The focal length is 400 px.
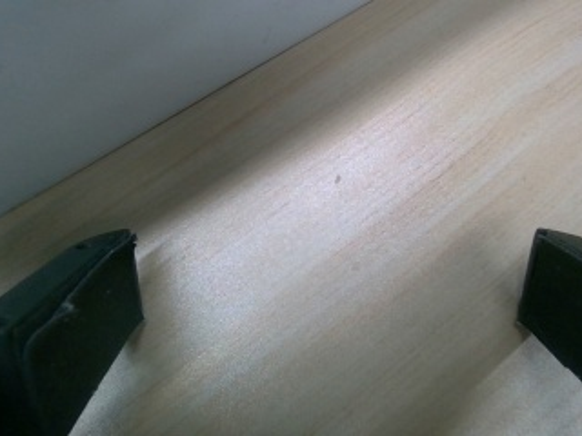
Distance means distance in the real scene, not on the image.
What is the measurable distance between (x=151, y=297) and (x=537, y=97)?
11.9 centimetres

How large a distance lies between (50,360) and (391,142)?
91 mm

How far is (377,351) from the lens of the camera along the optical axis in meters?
0.092

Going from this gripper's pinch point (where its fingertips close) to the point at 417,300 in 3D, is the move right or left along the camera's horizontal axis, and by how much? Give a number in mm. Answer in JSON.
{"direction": "right", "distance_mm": 20}

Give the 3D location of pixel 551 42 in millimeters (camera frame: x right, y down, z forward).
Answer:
(80, -54, 119)

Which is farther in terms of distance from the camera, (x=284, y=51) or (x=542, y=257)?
(x=284, y=51)

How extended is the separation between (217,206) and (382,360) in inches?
2.17

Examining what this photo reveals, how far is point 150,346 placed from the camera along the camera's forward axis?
9.1 centimetres

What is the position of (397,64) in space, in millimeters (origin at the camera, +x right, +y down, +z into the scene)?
(31, -45, 116)

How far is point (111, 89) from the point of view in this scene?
0.089m

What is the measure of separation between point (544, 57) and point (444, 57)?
0.030 metres

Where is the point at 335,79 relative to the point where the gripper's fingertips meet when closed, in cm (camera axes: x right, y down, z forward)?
(0.3, -4.7, 0.2)

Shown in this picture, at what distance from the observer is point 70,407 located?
6.3 centimetres

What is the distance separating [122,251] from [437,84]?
0.314ft

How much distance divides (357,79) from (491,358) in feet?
0.268

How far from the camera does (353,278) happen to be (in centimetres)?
9.7

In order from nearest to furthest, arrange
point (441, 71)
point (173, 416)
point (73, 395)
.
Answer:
point (73, 395) → point (173, 416) → point (441, 71)

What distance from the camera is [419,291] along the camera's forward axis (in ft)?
0.315

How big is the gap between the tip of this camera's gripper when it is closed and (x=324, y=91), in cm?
4.3

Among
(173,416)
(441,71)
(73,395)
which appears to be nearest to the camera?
(73,395)

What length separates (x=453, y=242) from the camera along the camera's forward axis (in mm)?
100

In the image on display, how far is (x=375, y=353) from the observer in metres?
0.091

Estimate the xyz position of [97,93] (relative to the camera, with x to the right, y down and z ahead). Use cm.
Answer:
(-4.3, -2.8, 8.7)

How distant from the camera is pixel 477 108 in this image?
0.112 meters

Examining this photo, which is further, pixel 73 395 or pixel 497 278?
pixel 497 278

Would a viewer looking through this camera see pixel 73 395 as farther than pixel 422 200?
No

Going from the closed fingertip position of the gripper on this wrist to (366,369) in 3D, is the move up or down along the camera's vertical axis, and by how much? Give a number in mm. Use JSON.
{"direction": "down", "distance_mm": 28}
